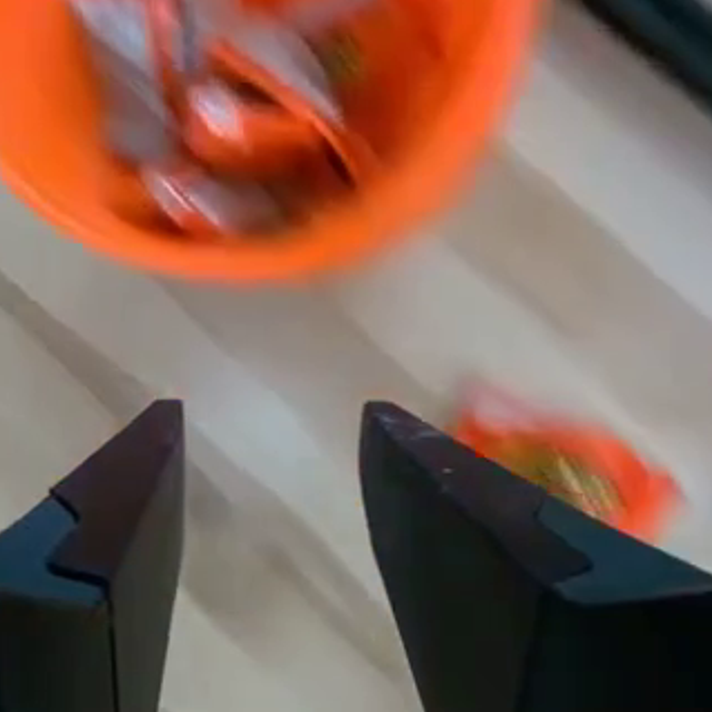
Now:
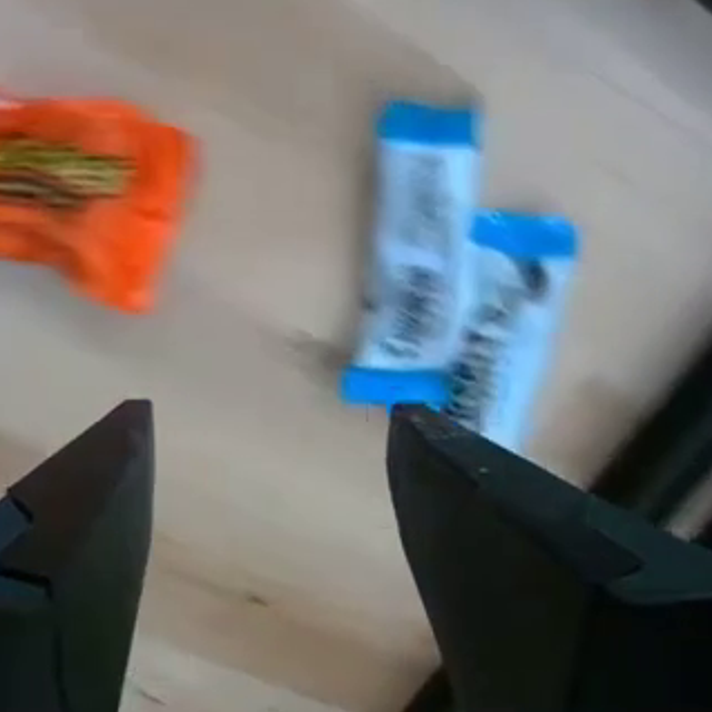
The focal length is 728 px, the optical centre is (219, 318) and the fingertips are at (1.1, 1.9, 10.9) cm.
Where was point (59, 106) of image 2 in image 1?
[572, 430]
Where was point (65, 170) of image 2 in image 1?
[568, 475]
